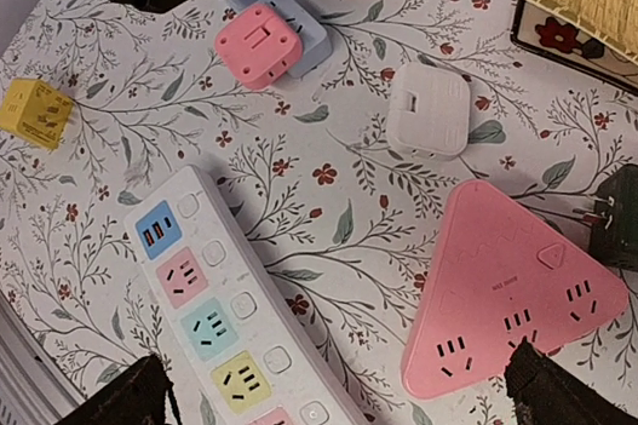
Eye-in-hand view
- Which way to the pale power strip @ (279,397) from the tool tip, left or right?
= left
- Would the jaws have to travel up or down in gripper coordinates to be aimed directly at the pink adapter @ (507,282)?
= down
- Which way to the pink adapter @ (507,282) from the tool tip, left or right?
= right
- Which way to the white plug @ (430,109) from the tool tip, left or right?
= right
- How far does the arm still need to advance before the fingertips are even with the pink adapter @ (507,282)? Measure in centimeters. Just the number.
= 10.5
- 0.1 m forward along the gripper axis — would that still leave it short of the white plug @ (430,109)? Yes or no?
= Yes.
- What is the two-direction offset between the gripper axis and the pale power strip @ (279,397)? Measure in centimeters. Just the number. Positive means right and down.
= -3.5, 13.8
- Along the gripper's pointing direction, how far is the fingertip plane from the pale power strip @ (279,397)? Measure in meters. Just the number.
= 0.085
